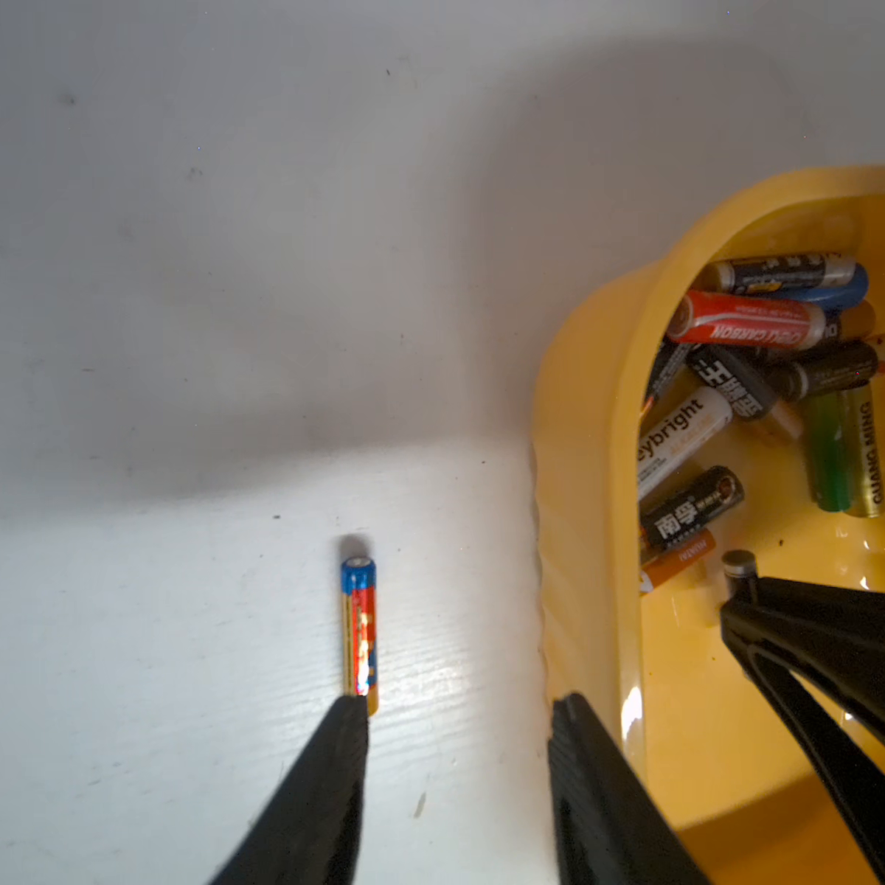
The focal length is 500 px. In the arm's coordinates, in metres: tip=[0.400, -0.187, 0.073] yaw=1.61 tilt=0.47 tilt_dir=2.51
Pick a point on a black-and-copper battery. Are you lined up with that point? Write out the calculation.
Black-and-copper battery: at (673, 521)
Going straight down, the gripper lands at: (406, 592)
Error right in the picture ≈ 0.081 m
Error up in the picture ≈ 0.019 m
Picture right, in the arm's axes = (cos(yaw), sin(yaw)) = (cos(1.61), sin(1.61)) = (-0.039, 0.999)
Picture up, in the arm's axes = (-sin(yaw), cos(yaw)) = (-0.999, -0.039)
Move = error right * picture right + error up * picture up = 0.081 * (-0.039, 0.999) + 0.019 * (-0.999, -0.039) = (-0.022, 0.080) m
New position = tip + move = (0.400, -0.187) + (-0.022, 0.080) = (0.378, -0.107) m
Length of the move = sqrt((-0.022)^2 + 0.080^2) = 0.083 m
Lined up (within 0.02 m)? 0.083 >= 0.02, so no
